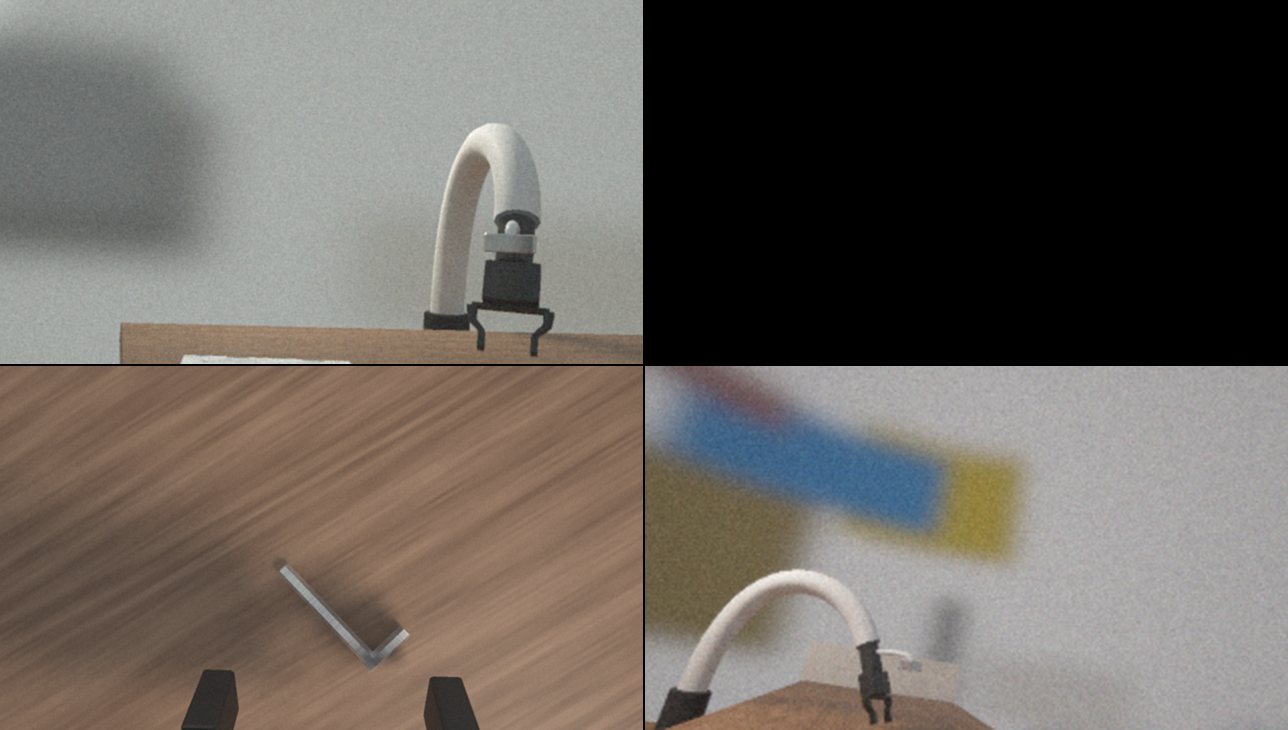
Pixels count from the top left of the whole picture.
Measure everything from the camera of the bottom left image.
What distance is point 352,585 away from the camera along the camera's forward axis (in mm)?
149

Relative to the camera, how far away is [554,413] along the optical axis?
5.81 inches

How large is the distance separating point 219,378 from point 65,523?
7.7cm

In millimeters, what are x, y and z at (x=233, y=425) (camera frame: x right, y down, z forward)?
(-32, -45, 150)

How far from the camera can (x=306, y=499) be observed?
0.490 feet

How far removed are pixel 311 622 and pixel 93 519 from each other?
0.088m

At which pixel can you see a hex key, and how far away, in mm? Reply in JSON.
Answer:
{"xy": [340, 626], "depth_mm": 145}

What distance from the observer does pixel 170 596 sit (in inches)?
5.92

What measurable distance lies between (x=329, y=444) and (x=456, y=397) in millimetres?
49

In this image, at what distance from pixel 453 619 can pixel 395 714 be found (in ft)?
0.132

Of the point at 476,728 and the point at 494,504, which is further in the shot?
the point at 494,504

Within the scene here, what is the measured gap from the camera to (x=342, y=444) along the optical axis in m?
0.149

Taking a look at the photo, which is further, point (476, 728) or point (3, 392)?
point (3, 392)

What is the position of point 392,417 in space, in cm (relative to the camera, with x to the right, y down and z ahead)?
(2.6, -4.7, 14.9)

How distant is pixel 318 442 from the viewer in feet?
0.489

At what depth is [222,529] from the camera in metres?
0.150

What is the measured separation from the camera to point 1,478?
15.1cm
